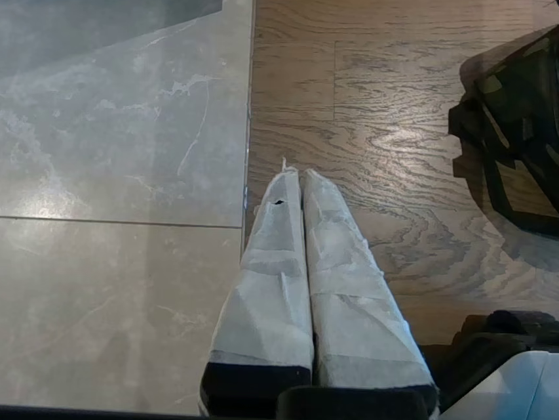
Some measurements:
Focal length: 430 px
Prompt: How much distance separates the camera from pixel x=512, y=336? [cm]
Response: Estimated at 39.8 cm.

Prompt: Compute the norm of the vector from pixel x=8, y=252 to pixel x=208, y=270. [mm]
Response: It's about 300 mm.

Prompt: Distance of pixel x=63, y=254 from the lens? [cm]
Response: The depth is 61.0 cm.

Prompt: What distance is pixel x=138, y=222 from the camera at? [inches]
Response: Maybe 24.3 in.

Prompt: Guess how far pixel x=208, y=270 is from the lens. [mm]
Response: Looks like 616 mm.

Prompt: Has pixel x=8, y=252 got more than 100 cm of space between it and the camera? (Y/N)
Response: N

